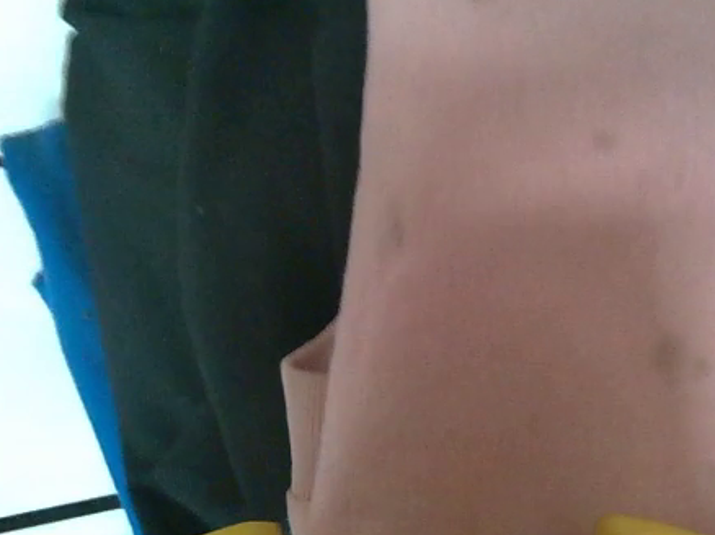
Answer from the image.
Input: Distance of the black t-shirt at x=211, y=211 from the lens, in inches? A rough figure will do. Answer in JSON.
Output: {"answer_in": 6}
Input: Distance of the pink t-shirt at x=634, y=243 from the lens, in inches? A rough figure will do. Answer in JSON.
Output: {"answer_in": 4}
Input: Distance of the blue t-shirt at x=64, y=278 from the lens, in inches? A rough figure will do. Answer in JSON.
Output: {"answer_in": 6}
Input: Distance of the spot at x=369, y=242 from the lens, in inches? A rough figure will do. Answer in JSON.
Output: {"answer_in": 4}
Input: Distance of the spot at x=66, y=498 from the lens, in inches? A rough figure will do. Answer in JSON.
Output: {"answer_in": 7}
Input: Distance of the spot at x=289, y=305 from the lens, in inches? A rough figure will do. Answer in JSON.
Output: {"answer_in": 5}
